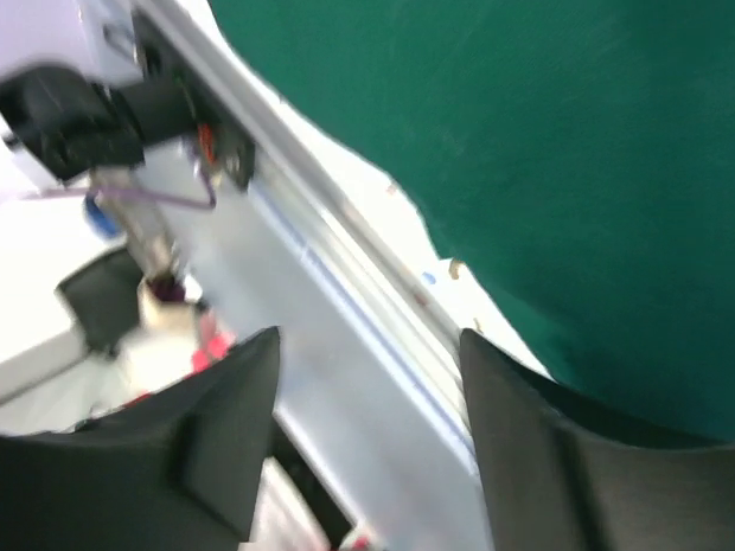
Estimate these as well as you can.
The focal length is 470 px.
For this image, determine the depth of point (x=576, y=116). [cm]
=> 10.8 centimetres.
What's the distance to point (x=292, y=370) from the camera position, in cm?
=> 63.6 centimetres.
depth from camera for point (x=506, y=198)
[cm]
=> 13.3 centimetres.
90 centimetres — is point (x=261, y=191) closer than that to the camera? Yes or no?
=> Yes.
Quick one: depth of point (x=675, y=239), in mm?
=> 102 millimetres.
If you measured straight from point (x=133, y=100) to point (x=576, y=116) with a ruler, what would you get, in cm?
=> 40.1 centimetres.
